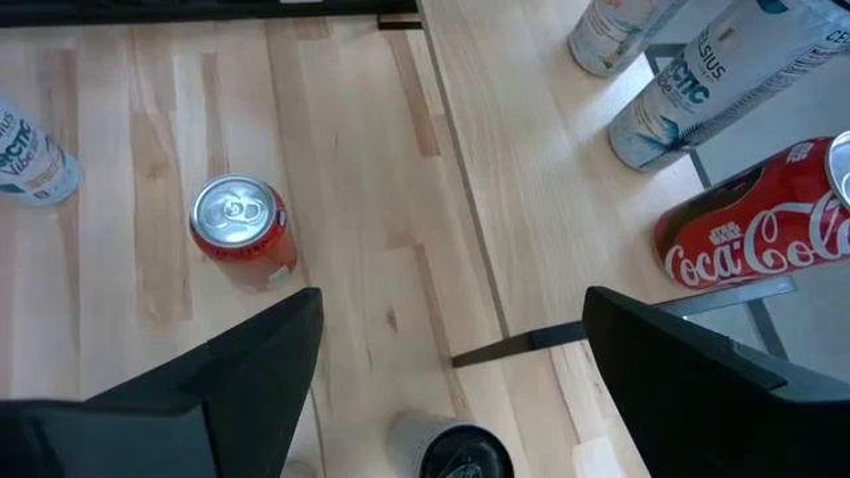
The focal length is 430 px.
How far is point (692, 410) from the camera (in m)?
0.071
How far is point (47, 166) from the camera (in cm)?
34.8
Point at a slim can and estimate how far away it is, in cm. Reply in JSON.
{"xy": [772, 39], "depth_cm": 21.5}
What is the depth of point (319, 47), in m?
0.495
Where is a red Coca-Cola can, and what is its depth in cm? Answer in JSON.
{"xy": [763, 227], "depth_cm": 23.0}
